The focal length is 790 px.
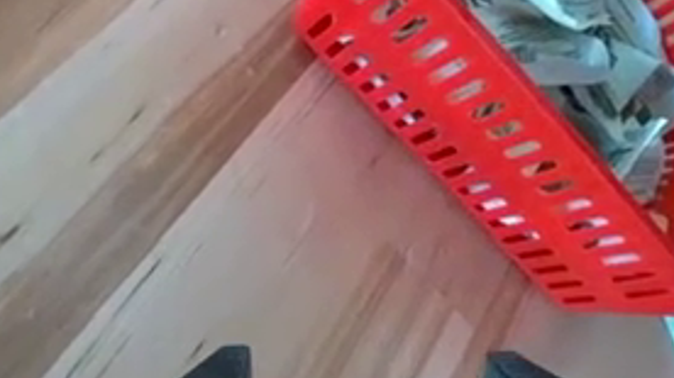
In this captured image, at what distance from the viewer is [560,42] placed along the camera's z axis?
220 millimetres

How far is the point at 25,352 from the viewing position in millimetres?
160

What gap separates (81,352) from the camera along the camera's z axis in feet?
0.55

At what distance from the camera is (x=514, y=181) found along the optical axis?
0.691 feet

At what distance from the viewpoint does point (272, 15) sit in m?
0.23

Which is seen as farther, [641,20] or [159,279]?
[641,20]

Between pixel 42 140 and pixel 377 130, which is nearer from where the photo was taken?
pixel 42 140

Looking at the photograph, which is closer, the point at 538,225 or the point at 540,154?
the point at 540,154

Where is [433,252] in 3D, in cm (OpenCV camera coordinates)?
(2.8, 1.9, 23.2)

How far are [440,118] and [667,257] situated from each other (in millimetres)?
66

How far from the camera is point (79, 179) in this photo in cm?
17.9

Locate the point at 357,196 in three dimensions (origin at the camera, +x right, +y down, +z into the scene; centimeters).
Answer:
(0.6, 0.2, 22.3)

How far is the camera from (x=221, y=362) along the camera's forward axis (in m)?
0.10

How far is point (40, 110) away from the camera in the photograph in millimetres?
179

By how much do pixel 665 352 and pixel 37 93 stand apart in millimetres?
224

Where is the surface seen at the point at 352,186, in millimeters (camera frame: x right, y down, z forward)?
(4, 0, 223)

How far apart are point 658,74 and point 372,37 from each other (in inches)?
3.91

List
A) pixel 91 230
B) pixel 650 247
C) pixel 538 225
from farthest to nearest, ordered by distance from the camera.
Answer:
pixel 538 225 → pixel 650 247 → pixel 91 230

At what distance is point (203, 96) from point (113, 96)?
24 mm

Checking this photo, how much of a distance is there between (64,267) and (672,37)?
8.28 inches

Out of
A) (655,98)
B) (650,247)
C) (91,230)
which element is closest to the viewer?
(91,230)

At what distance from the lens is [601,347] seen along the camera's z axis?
26.1 cm

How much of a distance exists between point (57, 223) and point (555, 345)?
0.16m
